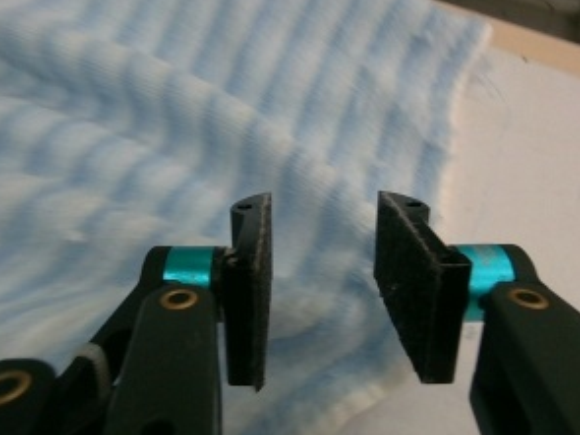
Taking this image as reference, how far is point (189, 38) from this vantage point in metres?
0.205

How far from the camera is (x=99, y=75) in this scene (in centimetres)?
18.0

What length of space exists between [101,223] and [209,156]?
0.168 feet

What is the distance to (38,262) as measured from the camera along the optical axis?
0.130 metres

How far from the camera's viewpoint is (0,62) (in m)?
0.193

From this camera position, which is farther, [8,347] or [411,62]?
[411,62]

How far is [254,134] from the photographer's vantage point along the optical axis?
0.169 meters

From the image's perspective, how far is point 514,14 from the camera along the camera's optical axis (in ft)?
5.024

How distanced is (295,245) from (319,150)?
0.049 meters

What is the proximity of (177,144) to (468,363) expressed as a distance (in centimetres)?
13.1

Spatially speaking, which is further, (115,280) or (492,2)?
(492,2)

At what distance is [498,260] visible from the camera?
0.078m

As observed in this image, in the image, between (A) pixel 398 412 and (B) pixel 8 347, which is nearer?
(B) pixel 8 347

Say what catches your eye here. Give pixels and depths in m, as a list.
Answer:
- fabric [317, 274]: 0.127 m

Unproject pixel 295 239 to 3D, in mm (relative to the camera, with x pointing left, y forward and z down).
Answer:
(-2, 150, 8)

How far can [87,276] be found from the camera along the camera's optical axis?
0.421ft

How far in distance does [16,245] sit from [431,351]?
0.127 meters

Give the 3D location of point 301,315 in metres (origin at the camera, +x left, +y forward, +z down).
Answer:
(-0.003, 0.125, 0.029)
